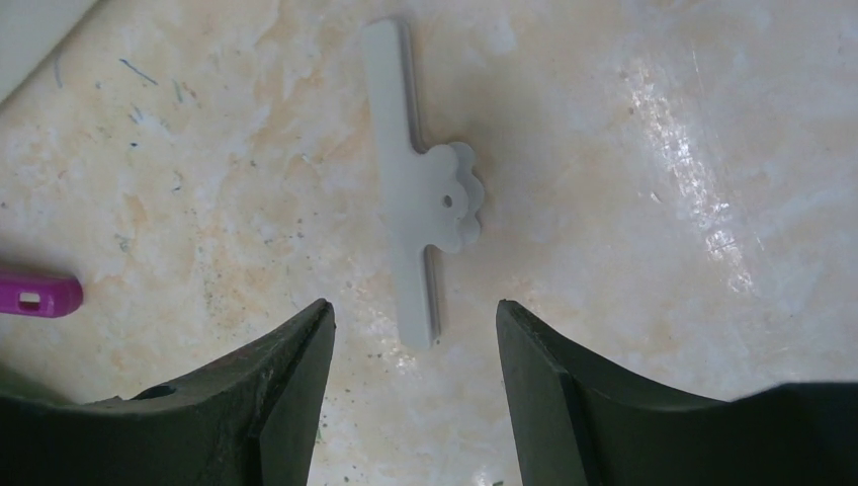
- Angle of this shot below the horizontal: 68°
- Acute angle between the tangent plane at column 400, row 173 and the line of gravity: 68°
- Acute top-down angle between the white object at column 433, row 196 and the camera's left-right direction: 84°
